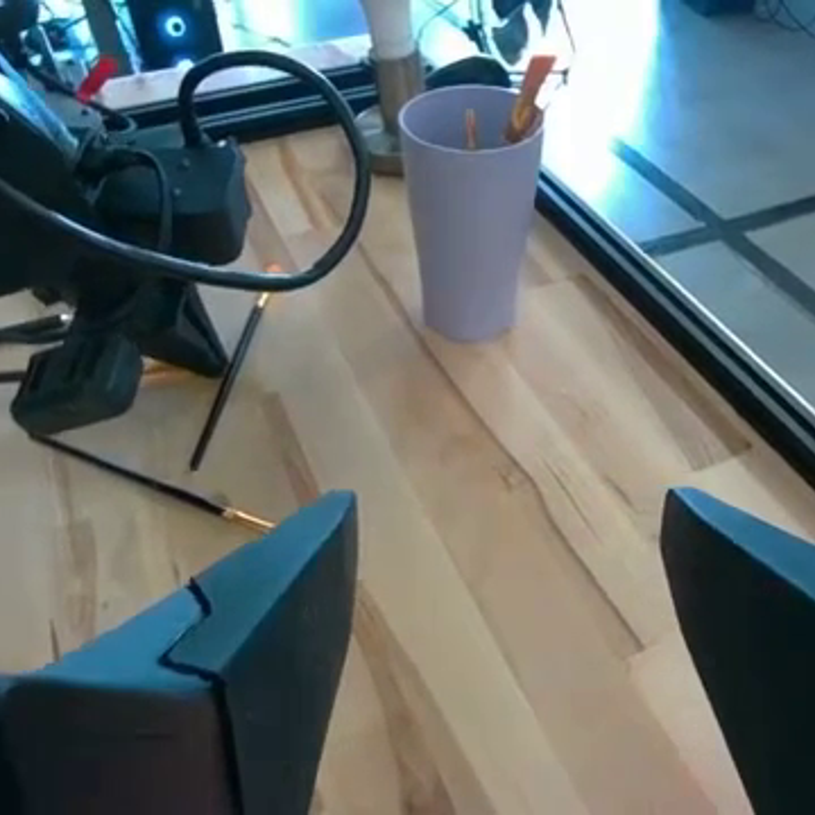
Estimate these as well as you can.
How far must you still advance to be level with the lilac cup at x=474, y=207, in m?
0.294 m
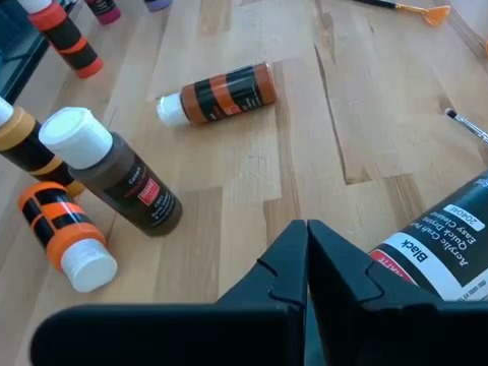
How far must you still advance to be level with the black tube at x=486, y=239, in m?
0.020 m
